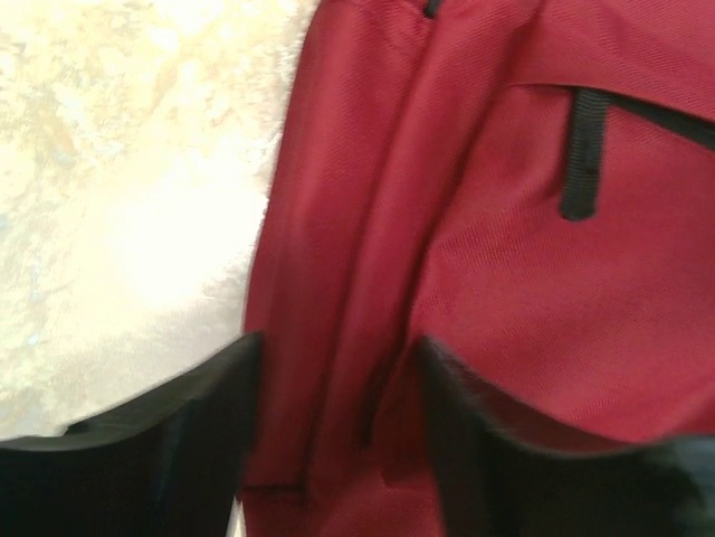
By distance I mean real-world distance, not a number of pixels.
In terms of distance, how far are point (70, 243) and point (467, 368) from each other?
16.6 centimetres

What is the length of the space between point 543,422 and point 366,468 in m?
0.085

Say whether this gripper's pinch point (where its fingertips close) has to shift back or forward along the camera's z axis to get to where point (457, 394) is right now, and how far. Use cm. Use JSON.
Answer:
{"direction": "back", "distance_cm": 5.5}

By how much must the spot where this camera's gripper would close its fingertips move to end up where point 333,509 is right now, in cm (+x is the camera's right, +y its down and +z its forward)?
(-0.3, 5.7, 0.0)

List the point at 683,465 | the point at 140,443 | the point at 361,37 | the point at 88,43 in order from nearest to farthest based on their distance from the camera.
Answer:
the point at 683,465
the point at 140,443
the point at 361,37
the point at 88,43

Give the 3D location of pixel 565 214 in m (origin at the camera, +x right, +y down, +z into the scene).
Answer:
(0.067, -0.019, 0.145)

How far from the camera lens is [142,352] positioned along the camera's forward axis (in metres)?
0.185

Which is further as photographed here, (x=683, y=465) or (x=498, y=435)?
(x=498, y=435)

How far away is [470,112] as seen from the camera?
0.485ft

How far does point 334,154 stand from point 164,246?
0.089 meters

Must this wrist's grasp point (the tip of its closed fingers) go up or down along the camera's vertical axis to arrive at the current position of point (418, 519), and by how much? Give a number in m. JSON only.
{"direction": "down", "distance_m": 0.060}

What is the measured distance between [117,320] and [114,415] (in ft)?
0.399

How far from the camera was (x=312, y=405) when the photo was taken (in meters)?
0.144

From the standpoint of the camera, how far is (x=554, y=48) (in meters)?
0.141

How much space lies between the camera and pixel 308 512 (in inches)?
5.85

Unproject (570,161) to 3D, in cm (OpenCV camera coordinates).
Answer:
(6.8, -3.6, 14.3)

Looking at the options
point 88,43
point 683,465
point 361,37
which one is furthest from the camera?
point 88,43

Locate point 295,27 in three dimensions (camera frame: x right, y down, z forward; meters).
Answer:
(-0.028, -0.098, 0.173)

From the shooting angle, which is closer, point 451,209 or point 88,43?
point 451,209

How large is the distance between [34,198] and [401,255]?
0.151 m

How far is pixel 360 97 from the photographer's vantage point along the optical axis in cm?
14.0

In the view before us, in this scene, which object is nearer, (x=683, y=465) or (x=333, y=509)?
(x=683, y=465)

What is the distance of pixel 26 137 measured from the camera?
0.171 meters

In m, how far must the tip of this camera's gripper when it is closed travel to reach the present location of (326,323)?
0.011

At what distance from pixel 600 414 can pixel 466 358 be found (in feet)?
0.178

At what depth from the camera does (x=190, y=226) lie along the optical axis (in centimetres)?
18.0

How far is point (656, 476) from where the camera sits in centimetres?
3.5
